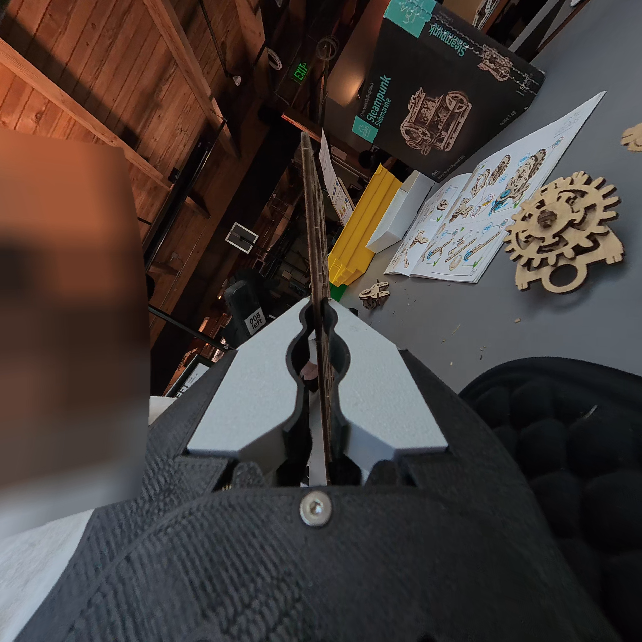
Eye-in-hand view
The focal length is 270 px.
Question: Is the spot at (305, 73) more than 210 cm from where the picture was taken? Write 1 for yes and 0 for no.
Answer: 1

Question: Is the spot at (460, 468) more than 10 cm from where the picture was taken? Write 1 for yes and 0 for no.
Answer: 0

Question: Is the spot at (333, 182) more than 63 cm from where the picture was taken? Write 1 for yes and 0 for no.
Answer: 1

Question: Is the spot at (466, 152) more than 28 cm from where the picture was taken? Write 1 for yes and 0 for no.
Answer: 1

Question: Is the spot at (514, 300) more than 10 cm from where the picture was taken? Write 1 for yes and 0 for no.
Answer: 1

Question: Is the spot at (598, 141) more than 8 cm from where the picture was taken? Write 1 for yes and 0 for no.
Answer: 1

